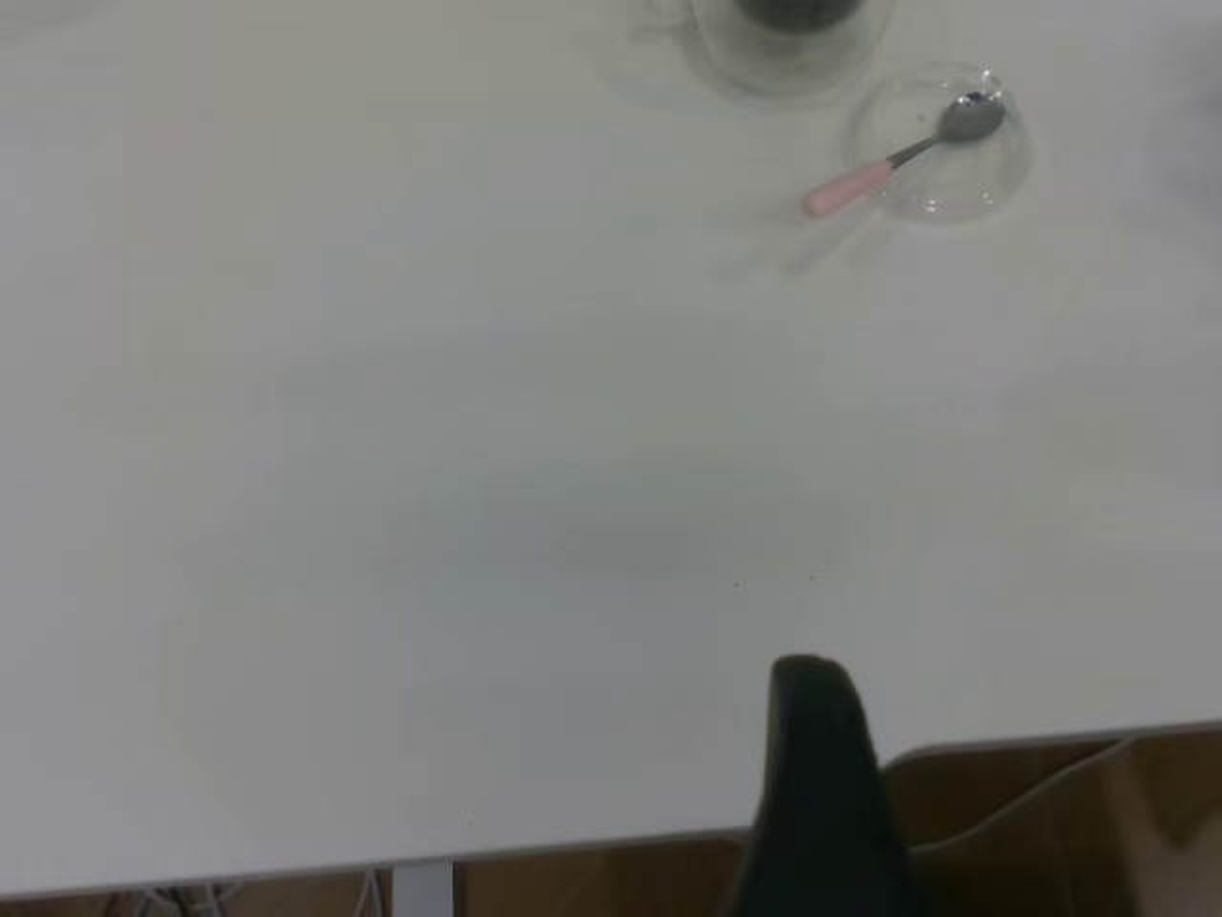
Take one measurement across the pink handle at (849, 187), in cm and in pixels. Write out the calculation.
True span ~ 4.9 cm
Endpoints: (807, 209), (892, 166)
Span in pixels = sqrt((892 - 807)**2 + (209 - 166)**2) = 95 px
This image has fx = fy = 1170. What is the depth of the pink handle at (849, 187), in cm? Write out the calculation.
Depth = focal length * true span / span in pixels = 1170 * 4.9 / 95 = 60.3 cm
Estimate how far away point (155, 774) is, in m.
0.460
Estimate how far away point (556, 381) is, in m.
0.531
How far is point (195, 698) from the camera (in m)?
0.473
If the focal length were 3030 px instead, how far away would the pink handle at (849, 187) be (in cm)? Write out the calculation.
Depth = focal length * true span / span in pixels = 3030 * 4.9 / 95 = 156.3 cm
